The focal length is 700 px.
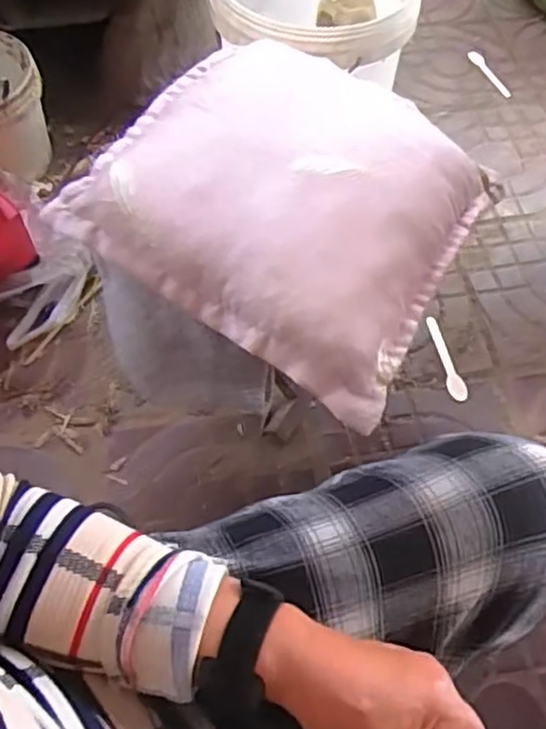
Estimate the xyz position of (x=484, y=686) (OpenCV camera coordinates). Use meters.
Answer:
(0.264, 0.401, 0.882)

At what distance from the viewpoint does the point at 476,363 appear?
1121 mm

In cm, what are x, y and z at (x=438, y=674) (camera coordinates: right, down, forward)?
(9.0, 16.7, 38.3)

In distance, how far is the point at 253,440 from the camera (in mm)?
1024

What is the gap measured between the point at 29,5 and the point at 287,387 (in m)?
0.77

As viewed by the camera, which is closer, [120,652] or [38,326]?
[120,652]

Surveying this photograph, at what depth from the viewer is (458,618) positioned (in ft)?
1.50

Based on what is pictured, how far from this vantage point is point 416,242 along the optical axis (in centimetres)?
73.6

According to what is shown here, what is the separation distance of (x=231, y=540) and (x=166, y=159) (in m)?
0.45

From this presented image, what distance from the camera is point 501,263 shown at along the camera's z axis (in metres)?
1.24

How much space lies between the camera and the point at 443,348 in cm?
112.6

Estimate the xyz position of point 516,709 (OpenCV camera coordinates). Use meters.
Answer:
(0.298, 0.420, 0.864)

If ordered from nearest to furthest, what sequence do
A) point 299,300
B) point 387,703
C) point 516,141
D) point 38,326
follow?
point 387,703 → point 299,300 → point 38,326 → point 516,141

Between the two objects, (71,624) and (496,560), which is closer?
(71,624)

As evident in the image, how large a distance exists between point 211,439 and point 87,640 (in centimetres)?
63.7

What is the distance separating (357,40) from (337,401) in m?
0.55

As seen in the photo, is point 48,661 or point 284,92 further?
point 284,92

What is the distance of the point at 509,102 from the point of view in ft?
4.83

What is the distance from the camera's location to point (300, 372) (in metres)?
0.71

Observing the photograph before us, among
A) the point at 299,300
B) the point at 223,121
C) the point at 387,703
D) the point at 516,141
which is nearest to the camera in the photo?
the point at 387,703

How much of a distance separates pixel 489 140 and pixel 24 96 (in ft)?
2.91

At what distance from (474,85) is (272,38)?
2.494ft

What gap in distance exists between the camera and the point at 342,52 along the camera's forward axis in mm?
954
